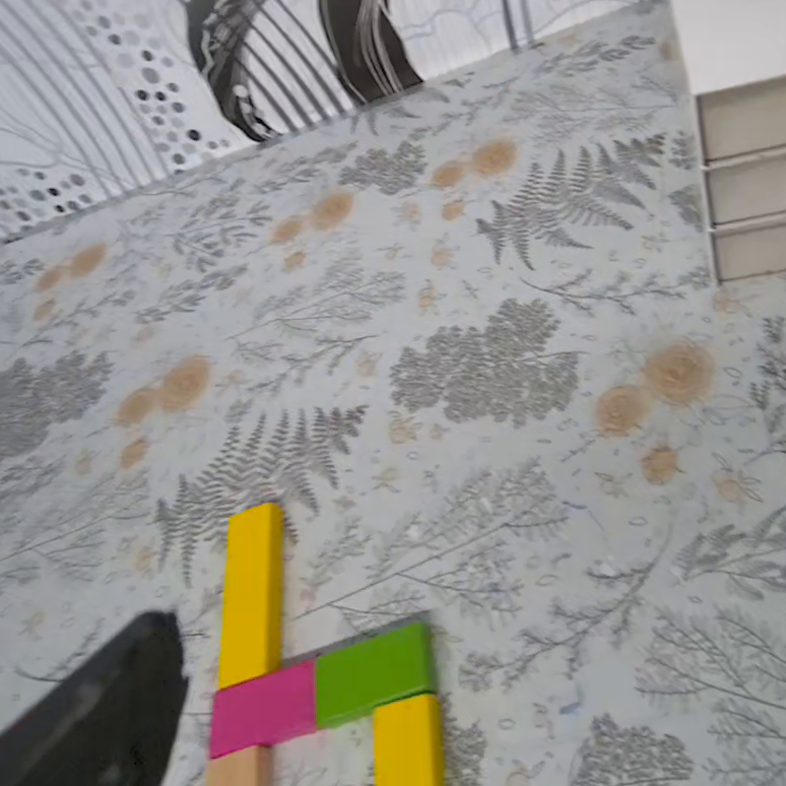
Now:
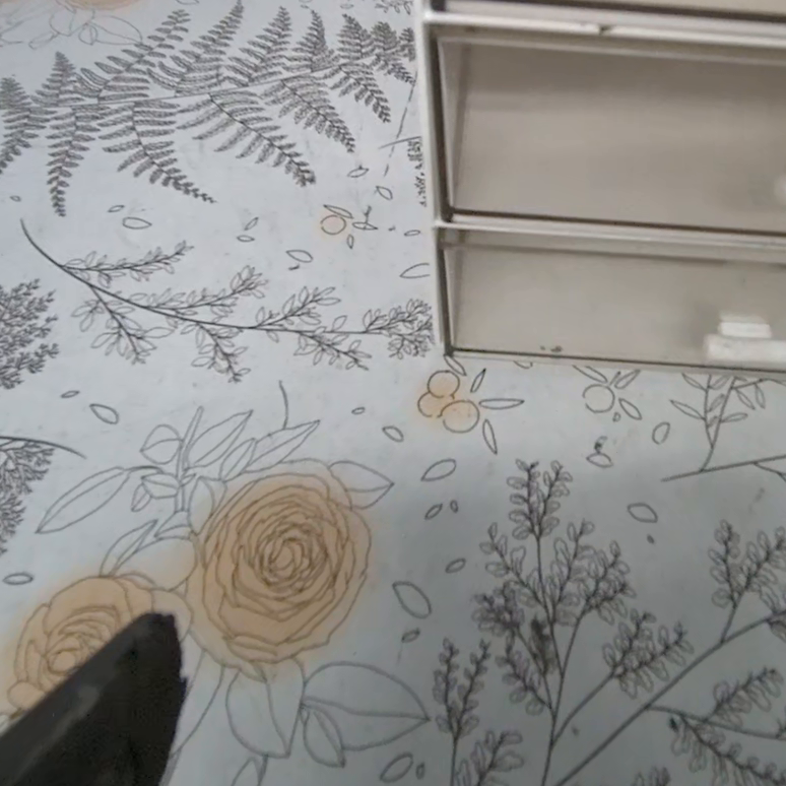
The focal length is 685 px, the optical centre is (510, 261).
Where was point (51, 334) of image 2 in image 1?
[553, 315]
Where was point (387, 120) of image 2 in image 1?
[654, 188]
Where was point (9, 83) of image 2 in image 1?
[479, 220]
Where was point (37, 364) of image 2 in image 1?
[555, 327]
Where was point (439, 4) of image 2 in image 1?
[706, 164]
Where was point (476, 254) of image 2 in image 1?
[726, 239]
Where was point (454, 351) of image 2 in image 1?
[722, 282]
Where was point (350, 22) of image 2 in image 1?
[617, 143]
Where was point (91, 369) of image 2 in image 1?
[576, 324]
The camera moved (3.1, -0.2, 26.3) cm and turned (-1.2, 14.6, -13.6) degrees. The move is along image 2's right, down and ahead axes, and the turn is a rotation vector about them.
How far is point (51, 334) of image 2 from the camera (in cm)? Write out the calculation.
Same point in image 1: (553, 315)
Lens distortion: small
Without the rotation = (553, 315) rotated by (1.2, -14.6, 13.6) degrees = (366, 289)
Shift in x = 366 - 51 = 315 px
Pixels from centre = 366 - 510 = -144 px
Depth = (focal length · move right - pixels from centre · move ahead) / shift = (685 · 3.1 - (-144) · 26.3) / 315 = (2123.5 - (-3787.2)) / 315 = 5910.7 / 315 = 18.8 cm
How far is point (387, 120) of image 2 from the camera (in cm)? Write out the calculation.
Same point in image 1: (654, 188)
Lens distortion: small, but non-square pixels can throw off triangulation
Estimated depth ≈ 24.1 cm
